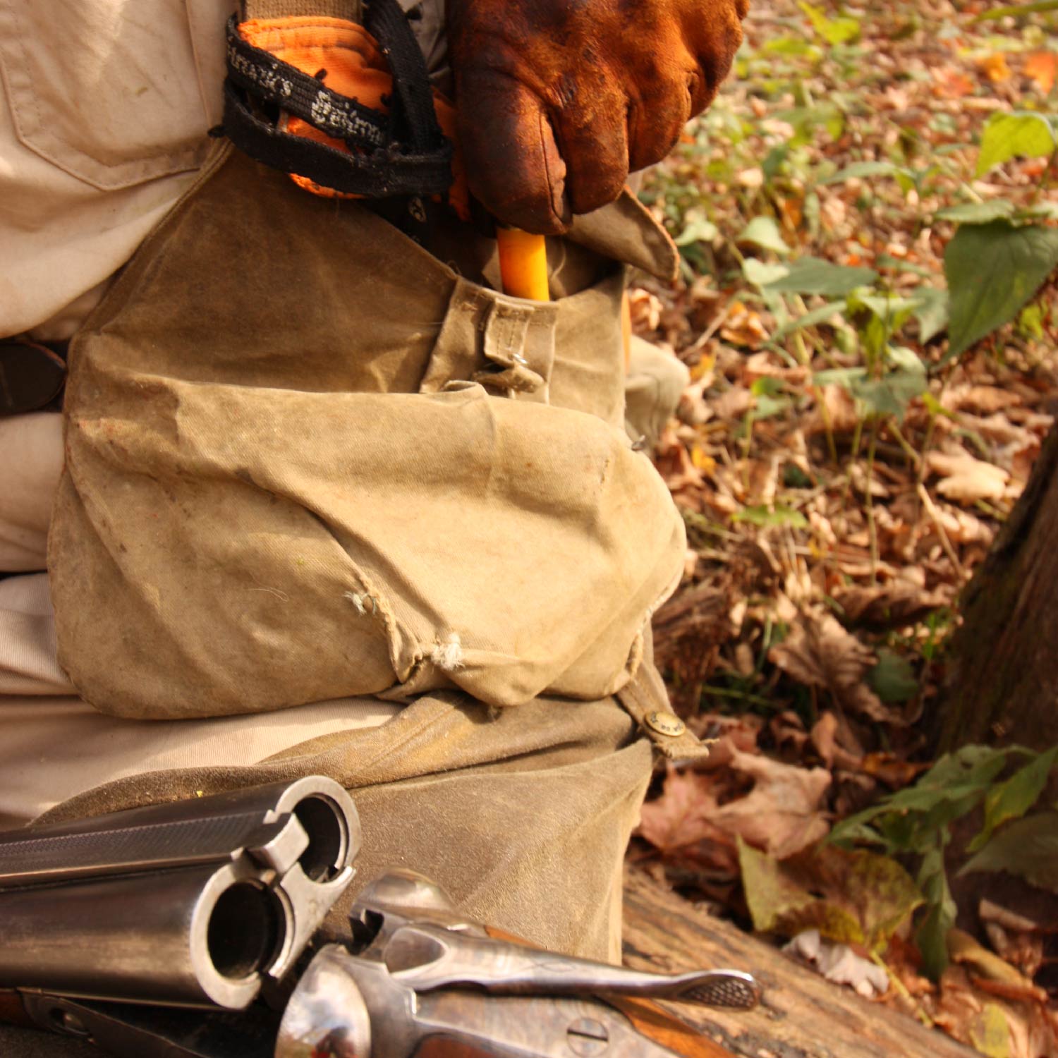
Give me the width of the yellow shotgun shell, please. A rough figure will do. 2 cm
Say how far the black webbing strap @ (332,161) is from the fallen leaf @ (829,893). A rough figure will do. 47 cm
